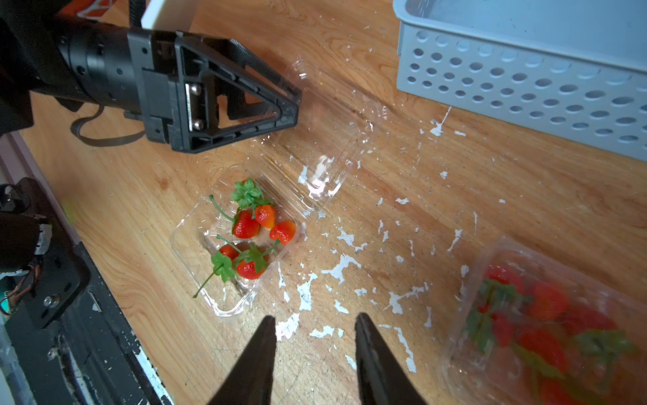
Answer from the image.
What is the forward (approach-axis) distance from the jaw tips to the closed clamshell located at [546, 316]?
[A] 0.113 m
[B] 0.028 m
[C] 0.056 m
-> C
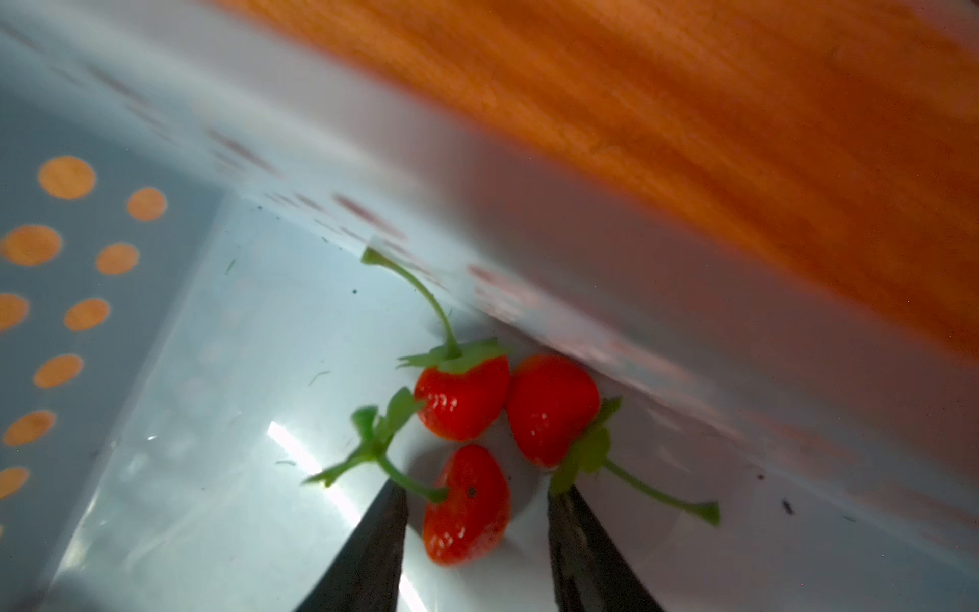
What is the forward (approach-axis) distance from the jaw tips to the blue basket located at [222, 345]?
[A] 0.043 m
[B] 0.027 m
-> B
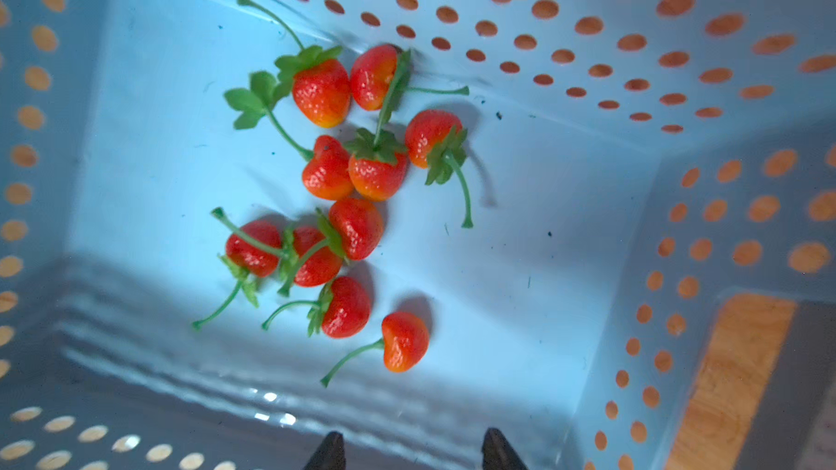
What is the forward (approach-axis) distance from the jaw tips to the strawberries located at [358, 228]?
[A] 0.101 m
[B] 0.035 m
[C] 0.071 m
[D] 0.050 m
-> C
